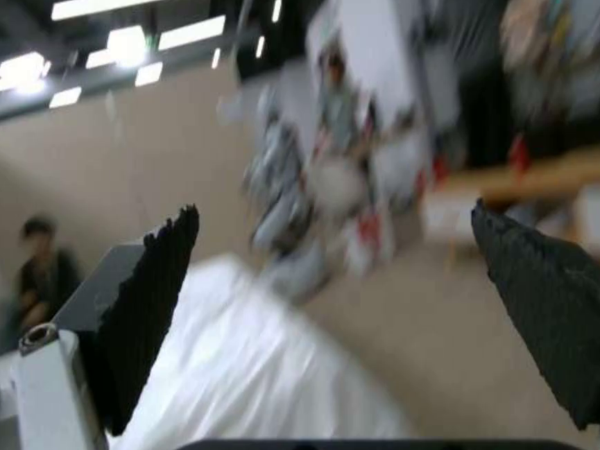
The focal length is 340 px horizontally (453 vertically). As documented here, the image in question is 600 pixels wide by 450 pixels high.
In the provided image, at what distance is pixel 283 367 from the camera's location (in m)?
0.517

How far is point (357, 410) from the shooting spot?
52.2 cm

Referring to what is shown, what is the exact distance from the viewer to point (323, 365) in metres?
0.523

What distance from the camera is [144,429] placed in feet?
1.553

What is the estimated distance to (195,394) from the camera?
498 millimetres

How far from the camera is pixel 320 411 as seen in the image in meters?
0.498

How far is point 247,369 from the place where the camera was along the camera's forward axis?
51.9 centimetres

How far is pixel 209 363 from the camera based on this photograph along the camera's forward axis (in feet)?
1.749

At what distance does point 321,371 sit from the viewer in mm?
517

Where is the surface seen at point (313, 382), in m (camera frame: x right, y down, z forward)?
(0.020, 0.178, 0.511)
